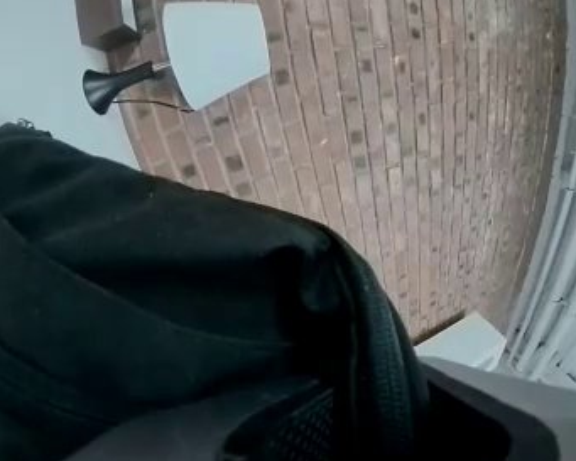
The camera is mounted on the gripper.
Is pixel (534, 348) less than 3 m away from where the picture was taken?
[a] No [b] Yes
b

What's the distance to pixel (461, 313) from the camera position?
[a] 1.263 m [b] 1.906 m
a

In the actual world, pixel (483, 44) is how far from pixel (313, 107)?
[a] 0.678 m [b] 2.571 m [c] 1.320 m
a

Find the distance between pixel (313, 107) and the camera.
[a] 0.289 m [b] 0.668 m [c] 0.190 m [d] 0.439 m
b

Work out how far pixel (433, 110) is from the camera's viewpoint.
[a] 0.705 m [b] 0.339 m
a

